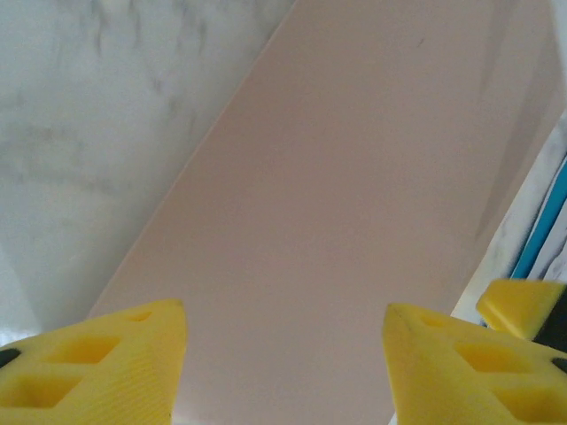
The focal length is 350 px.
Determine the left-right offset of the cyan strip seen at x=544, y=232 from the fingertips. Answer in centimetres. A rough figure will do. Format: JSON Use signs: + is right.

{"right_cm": 24}

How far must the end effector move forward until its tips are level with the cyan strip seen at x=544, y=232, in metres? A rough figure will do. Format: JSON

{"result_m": 0.21}

